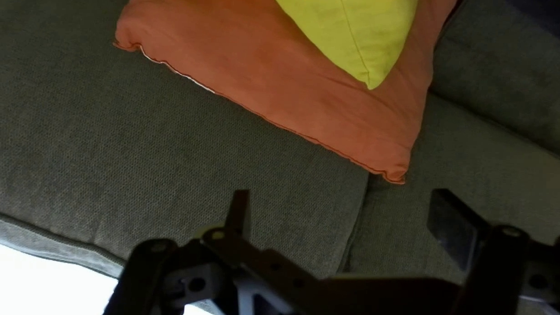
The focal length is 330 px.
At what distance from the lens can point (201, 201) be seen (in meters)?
0.412

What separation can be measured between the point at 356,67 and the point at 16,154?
388 mm

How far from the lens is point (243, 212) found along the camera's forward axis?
133 mm

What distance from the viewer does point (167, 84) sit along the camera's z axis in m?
0.424

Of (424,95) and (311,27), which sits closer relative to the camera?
(311,27)

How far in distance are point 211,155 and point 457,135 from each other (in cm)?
42.6

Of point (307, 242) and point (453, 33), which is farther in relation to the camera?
point (453, 33)

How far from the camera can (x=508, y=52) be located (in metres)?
0.565

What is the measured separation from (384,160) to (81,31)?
41.8 centimetres

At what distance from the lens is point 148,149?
409 mm

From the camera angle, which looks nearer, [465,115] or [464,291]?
[464,291]

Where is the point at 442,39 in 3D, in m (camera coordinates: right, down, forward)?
(0.277, -0.201, 0.571)

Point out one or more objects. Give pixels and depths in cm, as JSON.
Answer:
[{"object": "yellow pillow", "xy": [353, 33], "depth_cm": 28.6}, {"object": "orange pillow", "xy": [277, 82], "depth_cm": 35.9}]

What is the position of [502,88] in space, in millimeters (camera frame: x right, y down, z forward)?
(405, -125, 609)

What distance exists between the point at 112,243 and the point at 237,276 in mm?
378

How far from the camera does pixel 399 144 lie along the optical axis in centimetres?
42.1

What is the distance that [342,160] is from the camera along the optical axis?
1.587ft

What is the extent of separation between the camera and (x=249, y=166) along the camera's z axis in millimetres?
429
